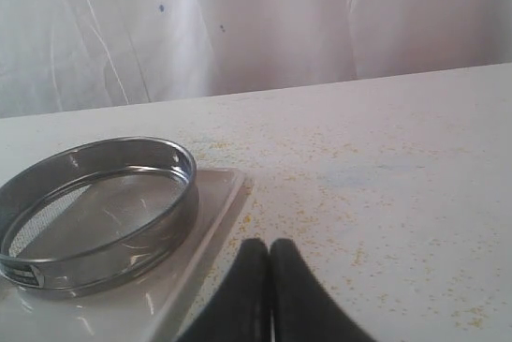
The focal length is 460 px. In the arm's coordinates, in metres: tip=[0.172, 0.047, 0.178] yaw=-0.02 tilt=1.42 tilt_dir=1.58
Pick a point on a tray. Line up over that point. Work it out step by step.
Tray: pixel (102, 333)
Where the gripper would land: below the image
Gap right in the image ≈ -0.152 m
Gap up in the image ≈ 0.154 m
Image right, in the arm's axes = (cos(yaw), sin(yaw)) = (cos(-0.02), sin(-0.02)) = (1.000, -0.020)
Image up, in the arm's axes = (-sin(yaw), cos(yaw)) = (0.020, 1.000)
Move = gap right × image right + gap up × image up = -0.152 × (1.000, -0.020) + 0.154 × (0.020, 1.000) = (-0.149, 0.157) m
Goal = tip + move = (0.172, 0.047) + (-0.149, 0.157) = (0.023, 0.204) m
Distance to move = √((-0.149)² + 0.157²) = 0.216 m
Lined up already (within 0.02 m)? 0.216 ≥ 0.02, so no
